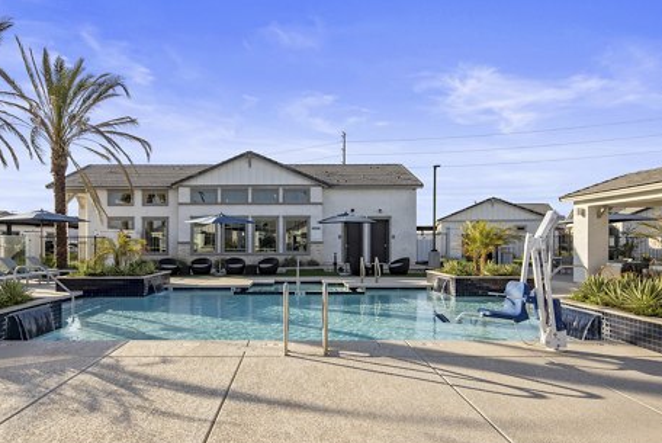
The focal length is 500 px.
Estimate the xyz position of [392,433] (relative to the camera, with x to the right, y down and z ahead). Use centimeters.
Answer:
(48, 165, 387)

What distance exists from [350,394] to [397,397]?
0.44 metres

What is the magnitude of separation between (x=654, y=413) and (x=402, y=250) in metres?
21.4

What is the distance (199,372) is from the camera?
5.50m

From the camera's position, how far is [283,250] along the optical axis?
25179 millimetres

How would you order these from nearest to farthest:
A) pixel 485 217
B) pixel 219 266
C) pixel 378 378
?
1. pixel 378 378
2. pixel 219 266
3. pixel 485 217

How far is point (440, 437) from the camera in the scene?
3.81 meters

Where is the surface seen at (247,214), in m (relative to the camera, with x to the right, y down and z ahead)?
(-4.28, -0.36, 25.24)

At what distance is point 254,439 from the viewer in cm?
367

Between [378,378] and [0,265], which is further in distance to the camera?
[0,265]

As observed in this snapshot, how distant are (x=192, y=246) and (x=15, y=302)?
16673mm

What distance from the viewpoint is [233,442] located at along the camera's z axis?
142 inches

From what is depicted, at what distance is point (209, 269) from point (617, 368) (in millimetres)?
18542

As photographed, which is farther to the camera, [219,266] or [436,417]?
[219,266]

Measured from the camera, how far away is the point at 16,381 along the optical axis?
4978 mm

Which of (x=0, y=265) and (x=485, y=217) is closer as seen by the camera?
(x=0, y=265)

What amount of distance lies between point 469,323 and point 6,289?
9.19 meters

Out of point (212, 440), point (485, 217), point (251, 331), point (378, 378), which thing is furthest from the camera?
point (485, 217)

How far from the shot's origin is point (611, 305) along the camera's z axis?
8555 mm

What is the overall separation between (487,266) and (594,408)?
12.4 metres

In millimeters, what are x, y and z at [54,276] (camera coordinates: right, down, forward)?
(-9491, 1889, 16437)

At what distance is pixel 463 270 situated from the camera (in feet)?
54.6

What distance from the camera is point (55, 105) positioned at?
1861cm
